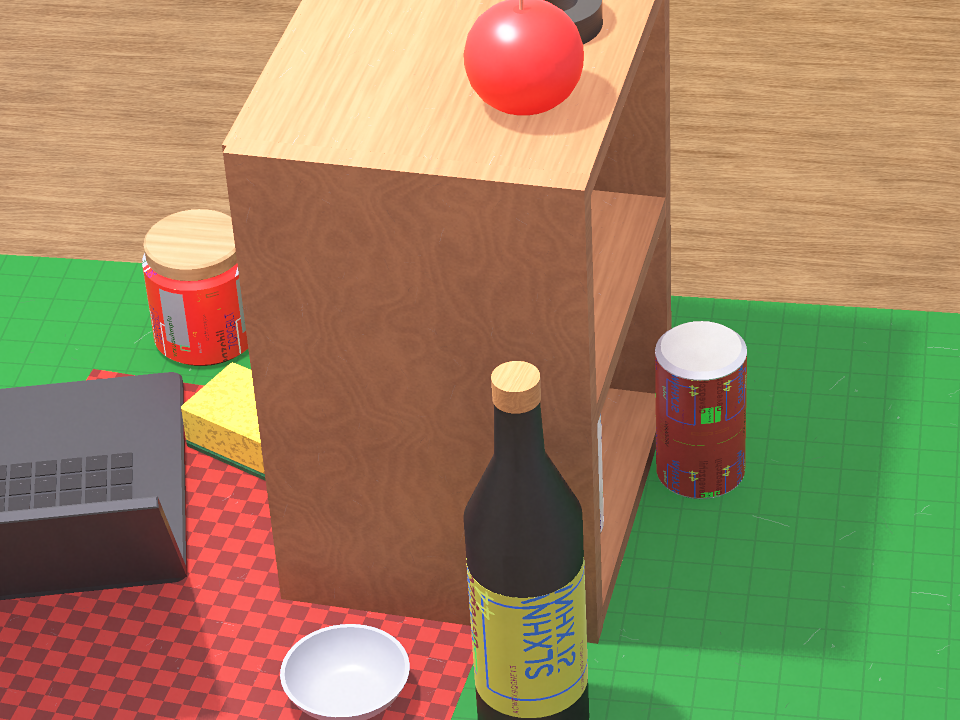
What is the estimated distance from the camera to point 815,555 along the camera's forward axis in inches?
77.88

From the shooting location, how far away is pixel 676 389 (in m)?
1.97

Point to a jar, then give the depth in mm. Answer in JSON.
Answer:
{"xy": [194, 288], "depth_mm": 2126}

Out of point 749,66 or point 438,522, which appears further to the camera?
point 749,66

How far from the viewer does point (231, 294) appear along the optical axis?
214.2cm

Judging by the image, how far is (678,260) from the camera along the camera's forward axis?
12.498 feet

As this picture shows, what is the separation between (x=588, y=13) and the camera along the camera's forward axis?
179.6cm

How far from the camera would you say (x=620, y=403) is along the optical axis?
2.09m

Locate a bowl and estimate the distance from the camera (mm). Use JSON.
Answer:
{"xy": [345, 672], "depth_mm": 1904}

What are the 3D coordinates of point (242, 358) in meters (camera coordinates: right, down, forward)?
(-0.189, -0.001, 2.186)

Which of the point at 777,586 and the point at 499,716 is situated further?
the point at 777,586

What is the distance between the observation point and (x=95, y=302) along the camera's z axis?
225.2 cm

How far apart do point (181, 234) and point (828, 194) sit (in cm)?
191.3

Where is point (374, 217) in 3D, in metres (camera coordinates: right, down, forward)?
(-0.066, -0.090, 1.727)

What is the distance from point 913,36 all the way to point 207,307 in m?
2.31

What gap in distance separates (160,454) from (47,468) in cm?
8.5

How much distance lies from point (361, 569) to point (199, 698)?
0.14 metres

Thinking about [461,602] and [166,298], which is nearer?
[461,602]

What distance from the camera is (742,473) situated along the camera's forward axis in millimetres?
2035
